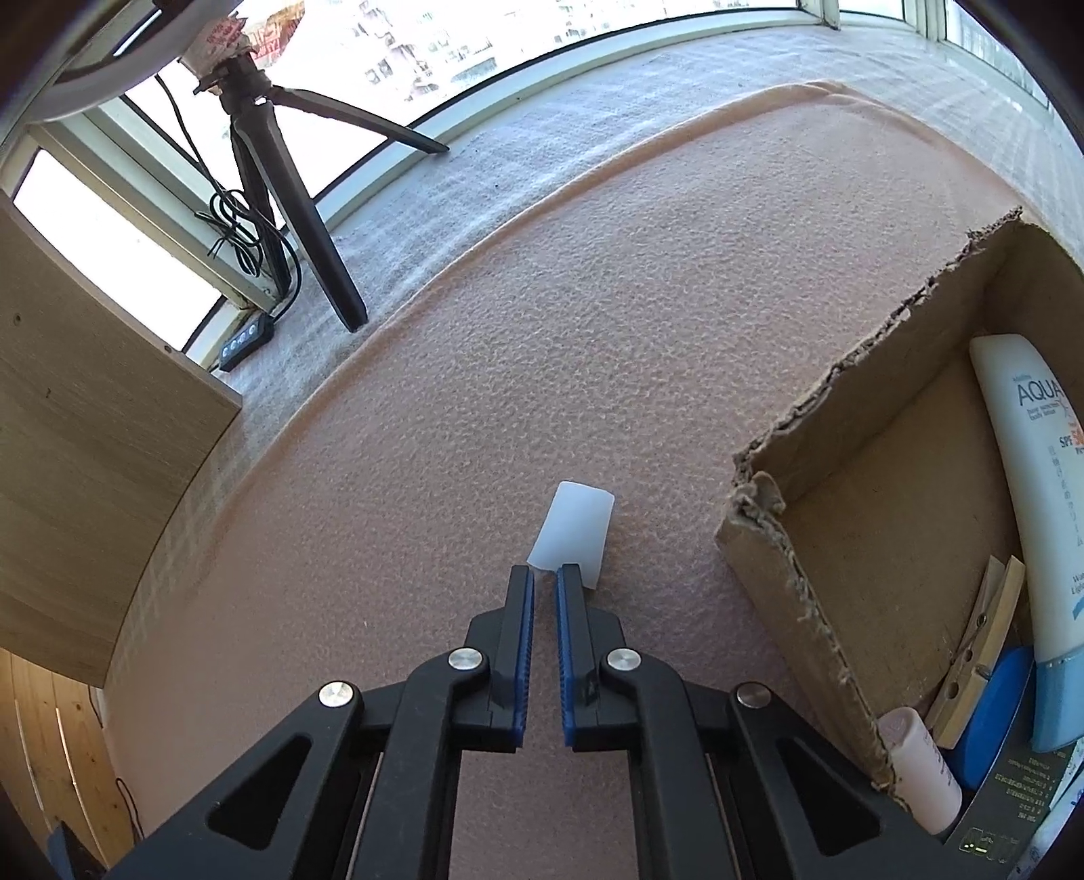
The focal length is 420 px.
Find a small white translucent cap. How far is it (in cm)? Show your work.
Pixel: (572, 531)
Edges: (545, 521), (605, 542)
Apparent size = sqrt((605 - 545)**2 + (542 - 521)**2) = 64 px
True size ~ 1.9 cm
Distance from the camera = focal length * true size / apparent size = 420 * 1.9 / 64 = 12.5 cm
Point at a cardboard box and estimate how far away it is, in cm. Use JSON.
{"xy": [799, 602], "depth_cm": 4.9}
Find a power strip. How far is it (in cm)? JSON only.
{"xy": [247, 336], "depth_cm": 24.7}
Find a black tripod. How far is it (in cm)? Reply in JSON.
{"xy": [298, 196], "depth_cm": 15.8}
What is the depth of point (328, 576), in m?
0.159
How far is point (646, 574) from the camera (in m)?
0.119
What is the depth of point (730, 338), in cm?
13.3
